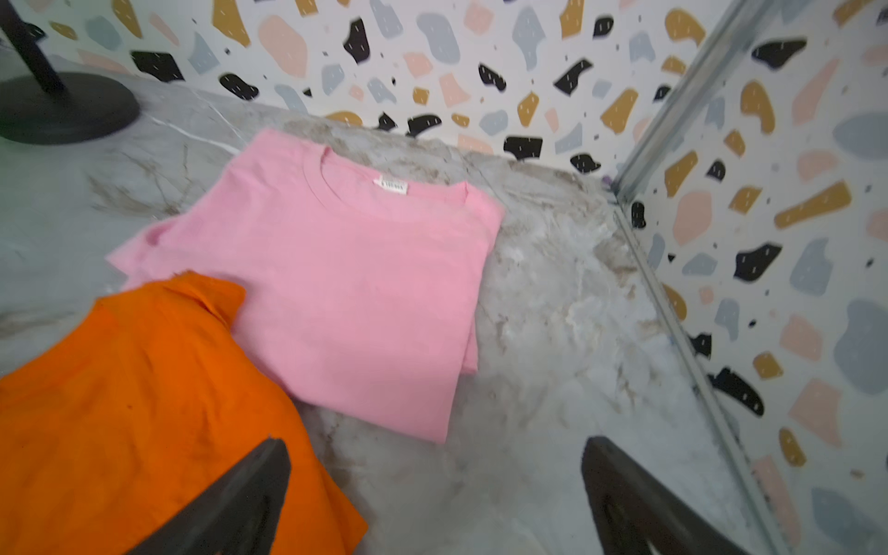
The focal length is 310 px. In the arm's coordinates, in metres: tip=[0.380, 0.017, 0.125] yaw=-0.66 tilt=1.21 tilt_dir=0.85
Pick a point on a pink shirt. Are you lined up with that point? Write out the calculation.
Pink shirt: pixel (345, 288)
Spot straight below the gripper: (404, 511)
Offset right in the picture ~ -0.061 m
Offset up in the picture ~ 0.135 m
Picture right, in the arm's axes = (cos(yaw), sin(yaw)) = (cos(-0.66), sin(-0.66)) = (0.790, -0.613)
Picture up, in the arm's axes = (-sin(yaw), cos(yaw)) = (0.613, 0.790)
Move = offset right * picture right + offset up * picture up = -0.061 * (0.790, -0.613) + 0.135 * (0.613, 0.790) = (0.035, 0.144) m
Target = tip + move = (0.380, 0.017) + (0.035, 0.144) = (0.415, 0.161) m
Distance to move = sqrt(0.035**2 + 0.144**2) = 0.148 m
Lined up (within 0.02 m)? 0.148 >= 0.02, so no
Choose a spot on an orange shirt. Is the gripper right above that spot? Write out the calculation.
Orange shirt: pixel (121, 395)
Spot straight below the gripper: (404, 511)
Offset right in the picture ~ -0.159 m
Offset up in the picture ~ 0.040 m
Picture right, in the arm's axes = (cos(yaw), sin(yaw)) = (cos(-0.66), sin(-0.66)) = (0.790, -0.613)
Picture up, in the arm's axes = (-sin(yaw), cos(yaw)) = (0.613, 0.790)
Move = offset right * picture right + offset up * picture up = -0.159 * (0.790, -0.613) + 0.040 * (0.613, 0.790) = (-0.101, 0.129) m
Target = tip + move = (0.380, 0.017) + (-0.101, 0.129) = (0.279, 0.146) m
Distance to move = sqrt((-0.101)**2 + 0.129**2) = 0.164 m
Lined up (within 0.02 m)? 0.164 >= 0.02, so no
